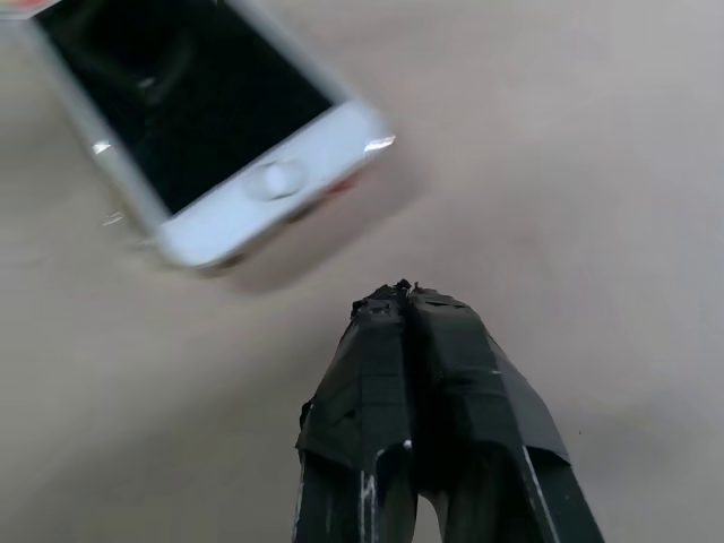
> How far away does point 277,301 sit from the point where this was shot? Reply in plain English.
From the viewpoint of this photo, point 277,301 is 0.109 metres away.
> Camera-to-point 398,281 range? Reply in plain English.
Point 398,281 lies at roughly 0.109 metres from the camera.
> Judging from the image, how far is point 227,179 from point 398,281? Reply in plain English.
The real-world distance between point 227,179 and point 398,281 is approximately 0.049 metres.
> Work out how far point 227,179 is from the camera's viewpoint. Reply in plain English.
Point 227,179 appears at a camera distance of 0.110 metres.
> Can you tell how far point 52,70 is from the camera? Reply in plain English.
Along the camera's viewing axis, point 52,70 is 0.126 metres out.
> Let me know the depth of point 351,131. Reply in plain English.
Point 351,131 is at a depth of 0.114 metres.
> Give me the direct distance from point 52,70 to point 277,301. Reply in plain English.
Measured point to point, point 52,70 and point 277,301 are 0.095 metres apart.
